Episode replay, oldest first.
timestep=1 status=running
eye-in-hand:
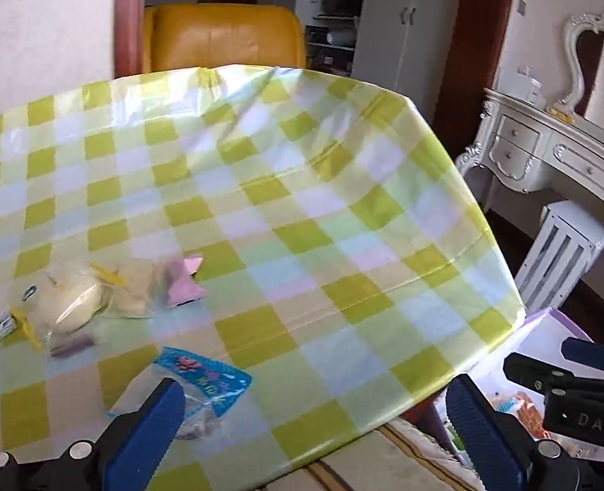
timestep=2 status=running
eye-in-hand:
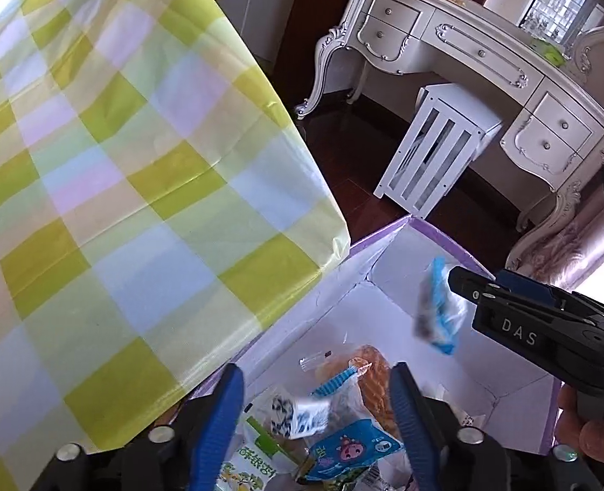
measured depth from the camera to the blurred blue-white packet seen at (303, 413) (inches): 9.3
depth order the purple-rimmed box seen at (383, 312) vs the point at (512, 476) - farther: purple-rimmed box seen at (383, 312)
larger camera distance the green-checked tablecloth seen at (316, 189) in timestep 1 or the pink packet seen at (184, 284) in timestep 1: green-checked tablecloth
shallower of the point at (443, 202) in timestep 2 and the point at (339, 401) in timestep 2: point at (339, 401) in timestep 2
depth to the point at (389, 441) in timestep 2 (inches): 8.1
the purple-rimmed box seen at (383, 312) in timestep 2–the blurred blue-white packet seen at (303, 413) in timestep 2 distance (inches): 6.7
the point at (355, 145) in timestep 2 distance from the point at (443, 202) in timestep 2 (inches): 18.6
